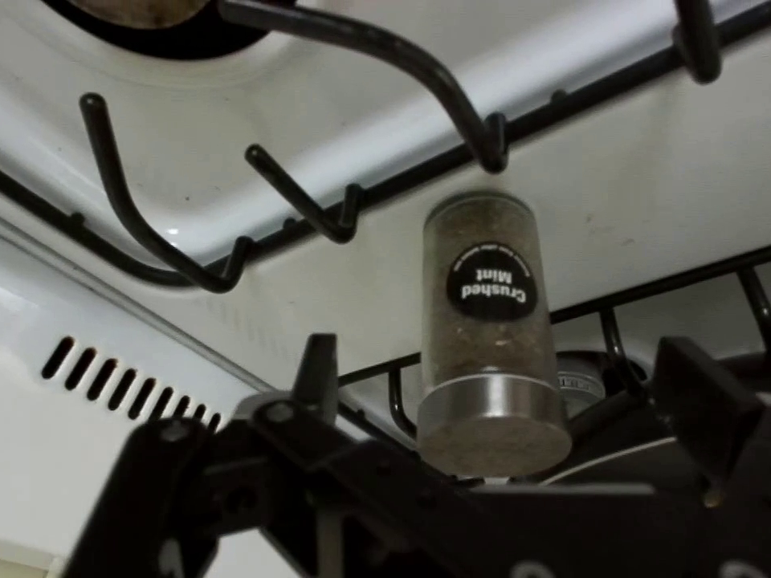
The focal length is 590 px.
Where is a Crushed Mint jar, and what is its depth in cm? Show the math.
Position in the image: (488, 320)
Opposite edges: (422, 345), (549, 325)
Apparent size = sqrt((549 - 422)^2 + (345 - 325)^2) = 129 px
Actual size ≈ 4.1 cm
Distance from the camera = focal length * actual size / apparent size = 590 * 4.1 / 129 = 18.8 cm
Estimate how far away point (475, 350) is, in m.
0.172
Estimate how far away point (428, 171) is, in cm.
21.0
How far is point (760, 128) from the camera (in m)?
0.186
